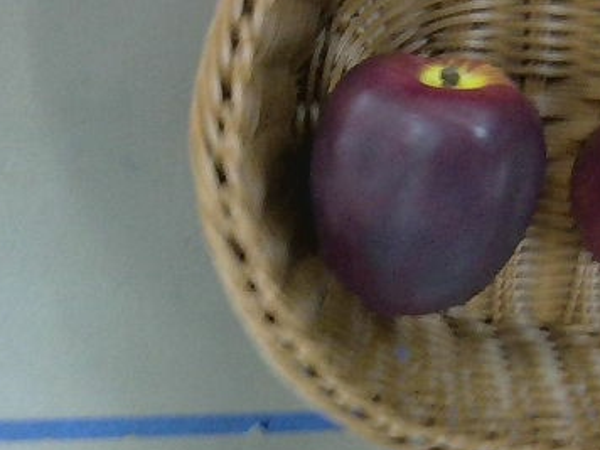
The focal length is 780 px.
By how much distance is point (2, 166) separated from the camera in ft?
0.991

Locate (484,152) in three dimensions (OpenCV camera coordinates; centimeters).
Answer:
(5.8, -2.2, 25.0)

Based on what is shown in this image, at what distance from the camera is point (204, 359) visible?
325 mm

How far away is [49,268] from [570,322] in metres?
0.218

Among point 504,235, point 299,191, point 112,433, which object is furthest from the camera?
point 112,433

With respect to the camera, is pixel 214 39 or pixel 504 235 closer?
pixel 214 39

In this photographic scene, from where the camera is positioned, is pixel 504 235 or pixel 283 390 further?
pixel 283 390

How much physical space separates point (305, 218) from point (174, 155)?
0.057 meters

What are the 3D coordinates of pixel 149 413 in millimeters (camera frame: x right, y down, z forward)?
(-64, 80, 327)

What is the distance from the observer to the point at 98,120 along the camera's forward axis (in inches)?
11.94

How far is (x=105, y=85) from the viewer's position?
0.989 feet

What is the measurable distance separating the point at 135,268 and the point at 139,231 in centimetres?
1.5

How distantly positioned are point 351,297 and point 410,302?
0.116 feet

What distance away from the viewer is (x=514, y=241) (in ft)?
0.886

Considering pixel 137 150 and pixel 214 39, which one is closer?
pixel 214 39

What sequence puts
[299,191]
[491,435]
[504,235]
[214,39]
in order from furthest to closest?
1. [299,191]
2. [491,435]
3. [504,235]
4. [214,39]

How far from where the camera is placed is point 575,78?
317 millimetres

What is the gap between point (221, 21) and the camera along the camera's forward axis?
240mm

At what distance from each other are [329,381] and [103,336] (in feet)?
0.355

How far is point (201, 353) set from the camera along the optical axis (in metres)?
0.324

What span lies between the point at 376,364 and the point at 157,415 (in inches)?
4.03

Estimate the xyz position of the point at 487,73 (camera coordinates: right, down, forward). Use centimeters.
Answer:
(6.2, -5.0, 26.8)

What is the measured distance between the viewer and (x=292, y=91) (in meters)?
0.301
